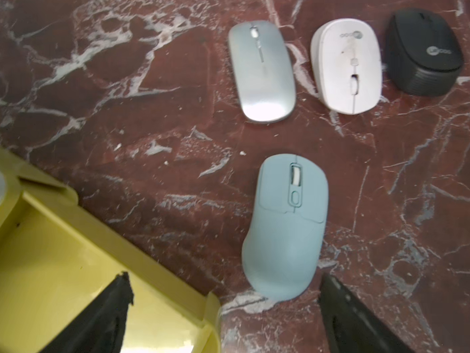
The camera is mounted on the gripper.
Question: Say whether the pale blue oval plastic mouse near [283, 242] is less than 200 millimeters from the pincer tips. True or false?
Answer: True

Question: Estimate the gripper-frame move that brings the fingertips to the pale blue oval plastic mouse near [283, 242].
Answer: Right by 4.3 centimeters, down by 3.8 centimeters, forward by 6.0 centimeters

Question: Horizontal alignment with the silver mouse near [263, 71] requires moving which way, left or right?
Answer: Right

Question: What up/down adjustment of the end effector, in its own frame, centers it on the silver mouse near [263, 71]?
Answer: Up by 6.1 centimeters

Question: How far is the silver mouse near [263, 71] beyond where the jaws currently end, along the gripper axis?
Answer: 16.5 centimeters

